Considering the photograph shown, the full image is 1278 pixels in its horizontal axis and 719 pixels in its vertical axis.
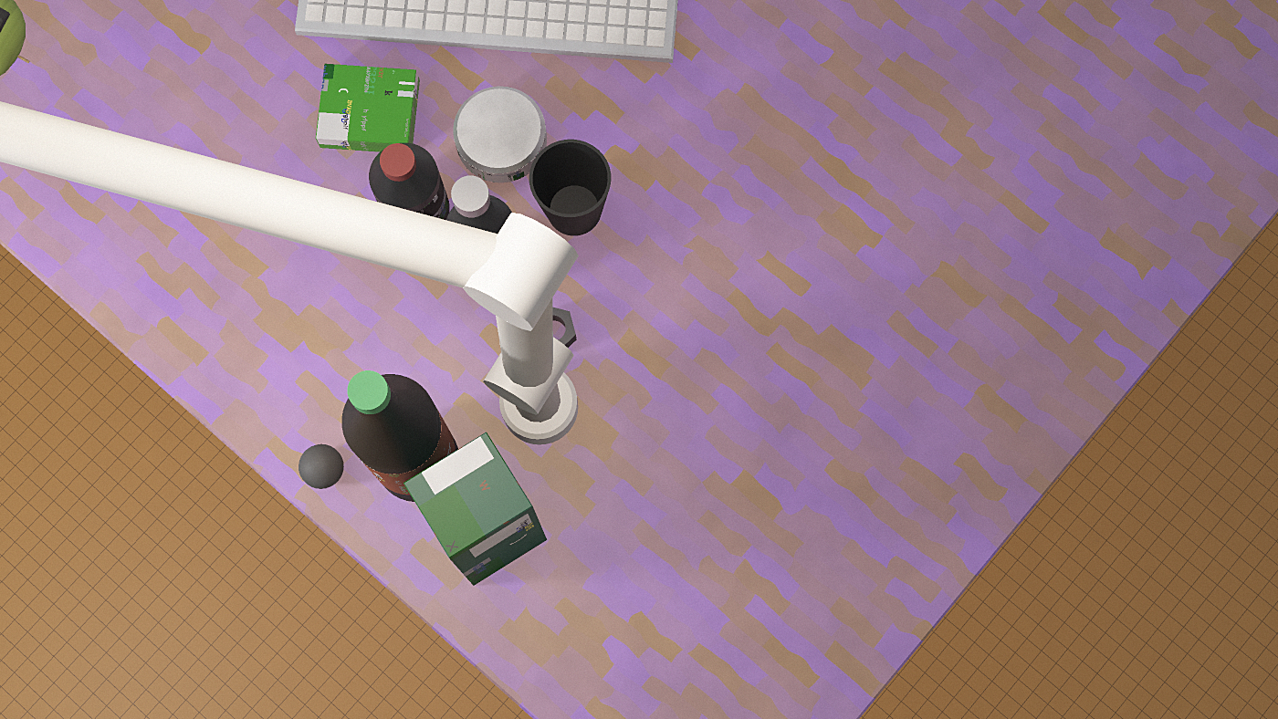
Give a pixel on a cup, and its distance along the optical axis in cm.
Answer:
(570, 185), 172.4 cm

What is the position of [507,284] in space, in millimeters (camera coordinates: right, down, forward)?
(-83, -48, 1175)

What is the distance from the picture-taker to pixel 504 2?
1752 mm

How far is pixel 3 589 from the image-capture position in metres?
2.296

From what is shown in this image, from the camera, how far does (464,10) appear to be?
68.93 inches

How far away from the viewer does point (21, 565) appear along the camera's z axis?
2.303 m

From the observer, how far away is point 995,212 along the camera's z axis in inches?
67.71

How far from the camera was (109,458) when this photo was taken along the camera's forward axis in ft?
7.653

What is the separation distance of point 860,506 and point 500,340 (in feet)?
1.432

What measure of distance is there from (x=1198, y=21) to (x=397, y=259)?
0.921 meters

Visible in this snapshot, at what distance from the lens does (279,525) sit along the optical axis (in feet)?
7.585

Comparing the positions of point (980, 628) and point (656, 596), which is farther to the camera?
point (980, 628)

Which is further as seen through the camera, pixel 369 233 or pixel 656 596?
pixel 656 596

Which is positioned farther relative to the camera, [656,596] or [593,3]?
[593,3]

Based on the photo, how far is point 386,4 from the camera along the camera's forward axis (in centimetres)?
175.6

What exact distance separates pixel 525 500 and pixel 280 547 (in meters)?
0.928

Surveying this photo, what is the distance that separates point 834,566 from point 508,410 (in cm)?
32.1

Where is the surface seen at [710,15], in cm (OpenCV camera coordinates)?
(6.8, -32.7, 176.6)
